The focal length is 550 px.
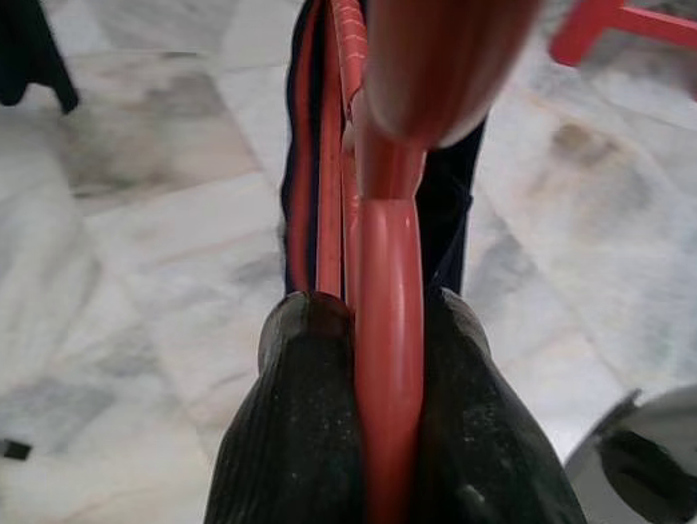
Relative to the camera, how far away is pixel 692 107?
1068 mm

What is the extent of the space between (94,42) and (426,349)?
1.164 meters

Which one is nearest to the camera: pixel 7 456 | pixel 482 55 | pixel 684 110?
pixel 482 55

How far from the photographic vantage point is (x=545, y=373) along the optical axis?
2.761 feet

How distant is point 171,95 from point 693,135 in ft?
3.215

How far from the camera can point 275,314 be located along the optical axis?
3.12 inches

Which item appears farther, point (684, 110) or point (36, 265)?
point (684, 110)

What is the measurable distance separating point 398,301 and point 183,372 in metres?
0.802

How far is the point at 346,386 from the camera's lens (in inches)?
2.46

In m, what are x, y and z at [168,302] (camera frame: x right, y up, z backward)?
(-0.285, -0.065, -0.843)

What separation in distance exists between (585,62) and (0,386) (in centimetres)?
120.3

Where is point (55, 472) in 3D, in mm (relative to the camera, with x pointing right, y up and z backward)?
(-421, -303, -746)

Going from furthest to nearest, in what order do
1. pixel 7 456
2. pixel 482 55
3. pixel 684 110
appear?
1. pixel 684 110
2. pixel 7 456
3. pixel 482 55

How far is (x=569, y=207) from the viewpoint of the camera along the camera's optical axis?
0.971 meters

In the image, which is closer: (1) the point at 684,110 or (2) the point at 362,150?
(2) the point at 362,150

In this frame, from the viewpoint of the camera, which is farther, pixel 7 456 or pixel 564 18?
pixel 564 18

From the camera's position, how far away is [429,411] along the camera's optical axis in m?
0.061

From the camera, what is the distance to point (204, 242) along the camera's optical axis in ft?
2.898

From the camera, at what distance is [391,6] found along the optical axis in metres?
0.065

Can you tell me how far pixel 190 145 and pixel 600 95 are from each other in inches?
31.02

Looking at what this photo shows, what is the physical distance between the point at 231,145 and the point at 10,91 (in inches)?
13.55

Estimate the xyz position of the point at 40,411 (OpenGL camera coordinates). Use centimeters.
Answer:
(-45.9, -22.2, -77.5)

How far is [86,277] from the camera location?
0.850 m
